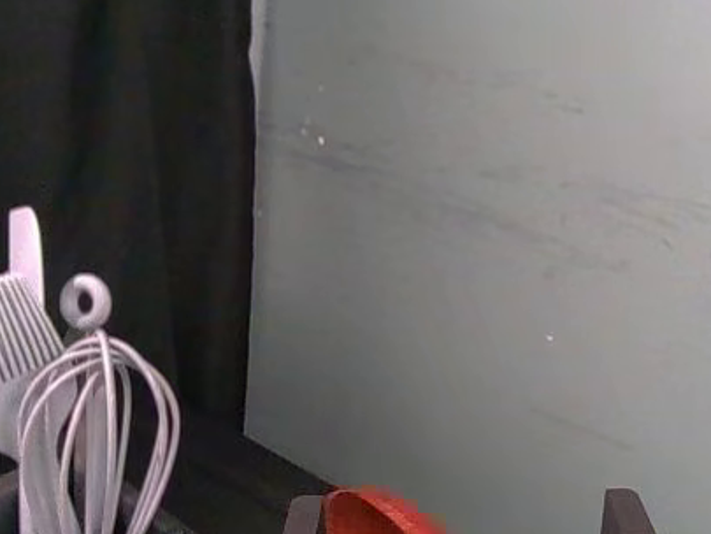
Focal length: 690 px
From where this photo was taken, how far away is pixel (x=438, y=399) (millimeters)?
about 816 mm
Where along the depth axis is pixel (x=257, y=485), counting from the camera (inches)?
about 21.5 in
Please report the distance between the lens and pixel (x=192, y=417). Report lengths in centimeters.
about 61.6 cm
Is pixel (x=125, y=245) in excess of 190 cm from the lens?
nope
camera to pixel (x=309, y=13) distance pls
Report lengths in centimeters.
about 79.0 cm
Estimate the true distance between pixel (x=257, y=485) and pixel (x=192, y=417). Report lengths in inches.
about 4.0 in
